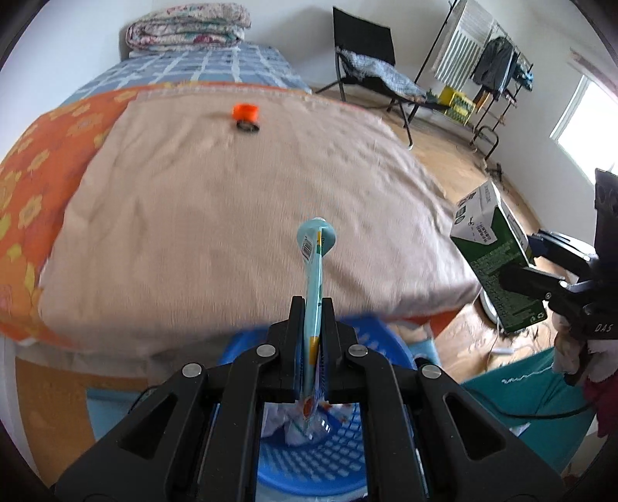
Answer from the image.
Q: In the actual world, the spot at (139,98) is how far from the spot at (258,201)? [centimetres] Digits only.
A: 44
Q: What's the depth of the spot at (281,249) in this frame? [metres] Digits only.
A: 0.25
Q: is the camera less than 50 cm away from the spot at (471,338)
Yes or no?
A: No.
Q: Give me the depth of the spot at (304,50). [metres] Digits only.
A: 1.41
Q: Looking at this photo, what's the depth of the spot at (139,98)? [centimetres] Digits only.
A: 36
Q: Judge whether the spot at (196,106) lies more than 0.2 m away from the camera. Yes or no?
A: Yes.
